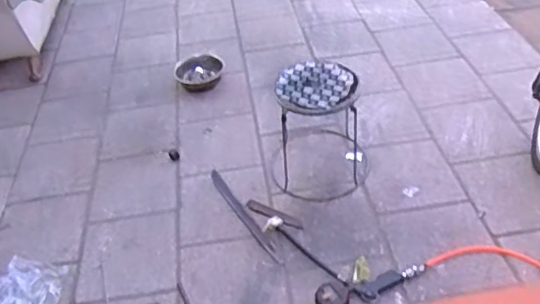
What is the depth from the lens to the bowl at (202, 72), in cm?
193.5
